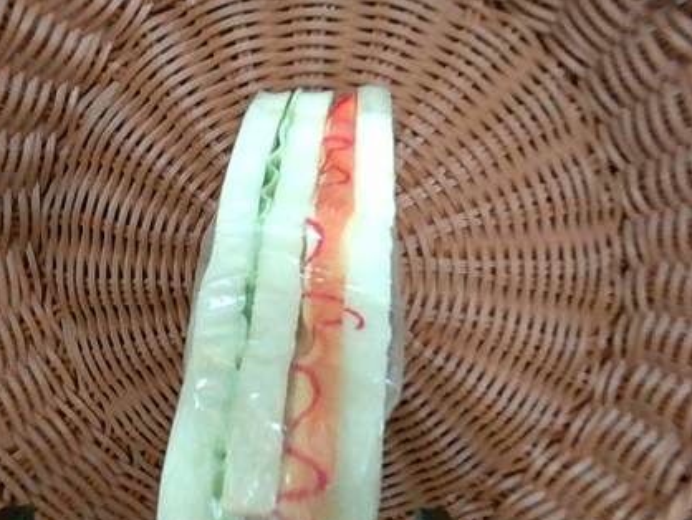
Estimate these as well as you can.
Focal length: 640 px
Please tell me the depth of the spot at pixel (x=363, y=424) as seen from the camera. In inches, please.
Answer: It's 6 inches away.
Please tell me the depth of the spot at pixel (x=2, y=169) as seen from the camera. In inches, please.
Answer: It's 9 inches away.
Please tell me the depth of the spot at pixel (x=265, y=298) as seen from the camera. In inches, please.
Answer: It's 6 inches away.
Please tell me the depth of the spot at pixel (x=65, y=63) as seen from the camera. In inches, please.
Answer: It's 9 inches away.
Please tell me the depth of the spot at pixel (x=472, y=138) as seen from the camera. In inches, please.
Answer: It's 9 inches away.
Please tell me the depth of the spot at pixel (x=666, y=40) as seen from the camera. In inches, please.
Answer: It's 8 inches away.
